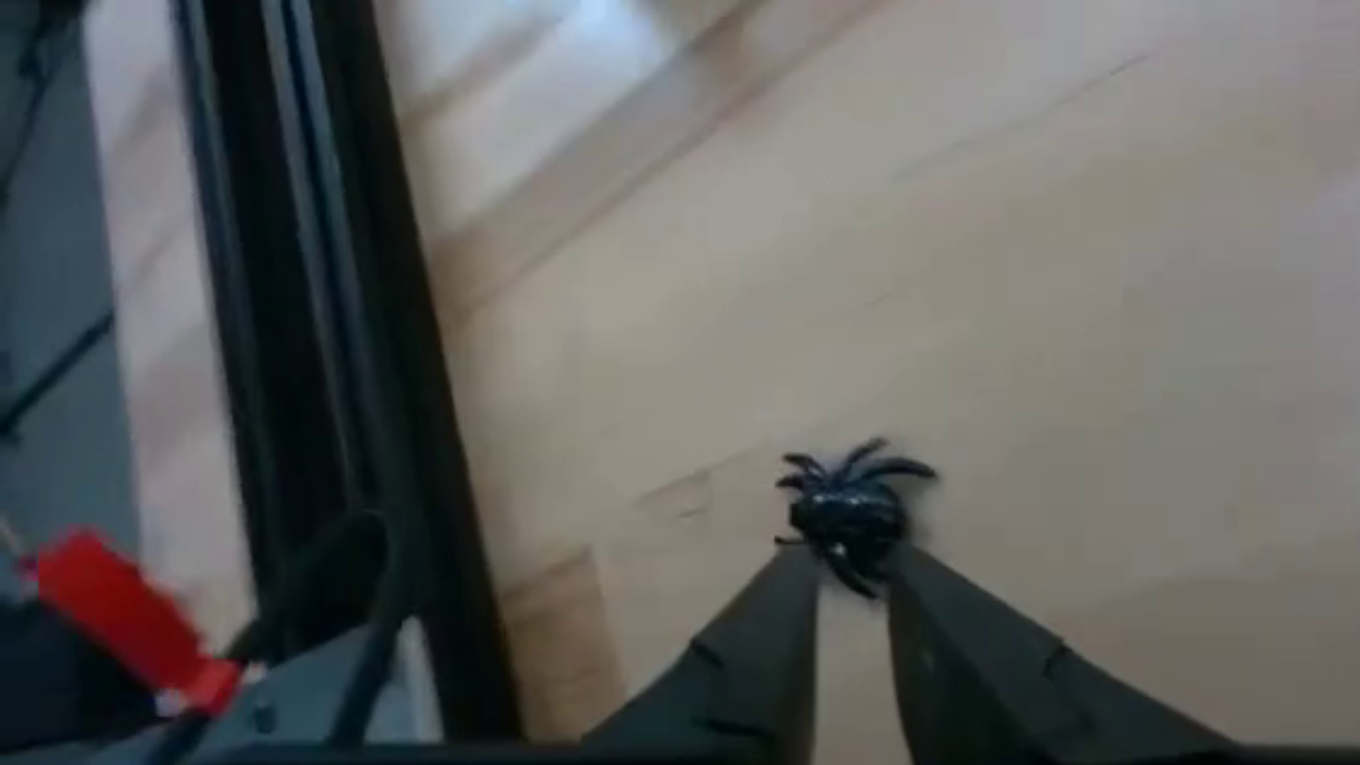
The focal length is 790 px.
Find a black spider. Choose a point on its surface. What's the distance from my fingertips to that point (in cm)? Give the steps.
Where the fingertips would meet: at (854, 580), depth ≈ 11.0 cm
Black spider: at (848, 495), depth ≈ 13.9 cm
Forward = object depth − fingertip depth = 13.9 − 11.0 = 2.9 cm
Right of the fingertips ≈ 0.2 cm
Down from the fingertips ≈ -1.0 cm
Total distance = √(forward² + right² + down²) = √(2.9² + 0.2² + (-1.0)²) = 3.1 cm
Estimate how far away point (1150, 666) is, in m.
0.116
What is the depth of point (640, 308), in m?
0.170
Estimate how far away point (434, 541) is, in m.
0.186
